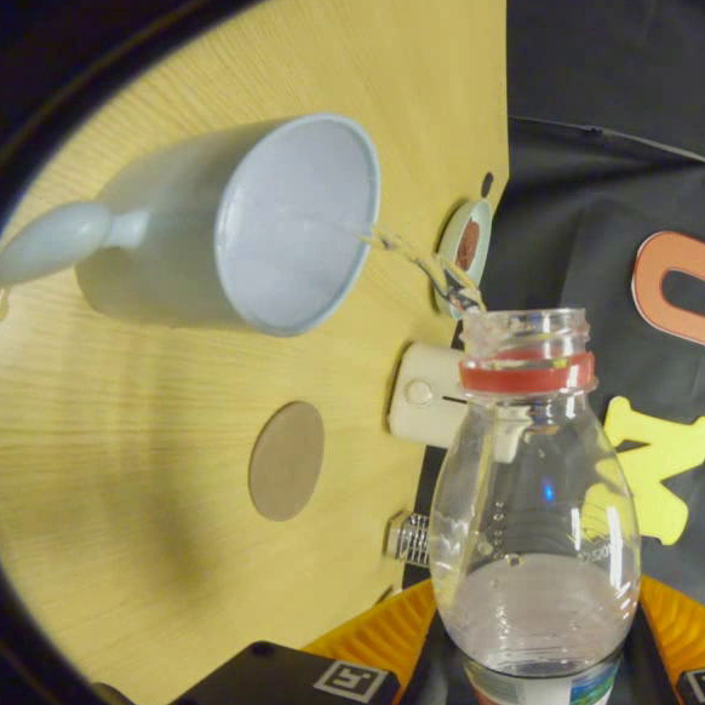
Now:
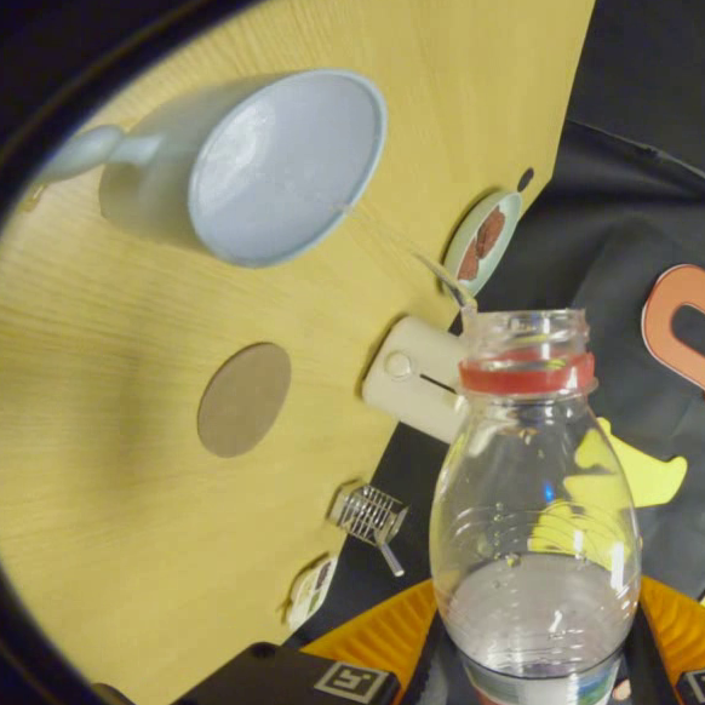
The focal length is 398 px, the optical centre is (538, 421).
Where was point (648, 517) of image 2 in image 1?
[687, 482]
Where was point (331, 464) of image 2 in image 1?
[377, 501]
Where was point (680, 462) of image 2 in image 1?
[704, 421]
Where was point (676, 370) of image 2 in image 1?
[677, 334]
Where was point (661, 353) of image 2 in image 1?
[659, 320]
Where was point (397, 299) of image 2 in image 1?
[401, 329]
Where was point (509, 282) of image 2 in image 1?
[498, 285]
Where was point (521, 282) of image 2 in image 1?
[510, 282]
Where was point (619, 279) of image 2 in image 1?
[601, 259]
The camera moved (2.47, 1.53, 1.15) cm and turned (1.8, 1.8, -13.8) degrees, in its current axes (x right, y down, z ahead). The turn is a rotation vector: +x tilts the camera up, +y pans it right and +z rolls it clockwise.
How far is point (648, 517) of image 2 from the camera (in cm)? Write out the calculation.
Same point in image 1: (687, 482)
Lens distortion: too large to triangulate
Estimated depth: about 90.2 cm
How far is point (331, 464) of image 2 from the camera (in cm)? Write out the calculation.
Same point in image 1: (377, 501)
Lens distortion: too large to triangulate
Estimated depth: about 50.7 cm
